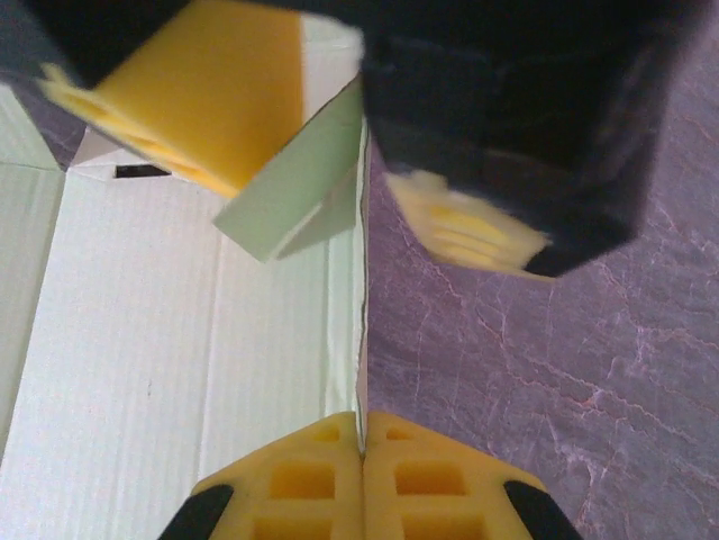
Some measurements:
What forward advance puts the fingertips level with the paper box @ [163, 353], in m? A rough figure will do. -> 0.04 m.
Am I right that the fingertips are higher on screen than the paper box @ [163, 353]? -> No.
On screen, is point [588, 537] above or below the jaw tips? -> Below.
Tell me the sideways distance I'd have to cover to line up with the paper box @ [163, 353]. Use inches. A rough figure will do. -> 2 in to the left.
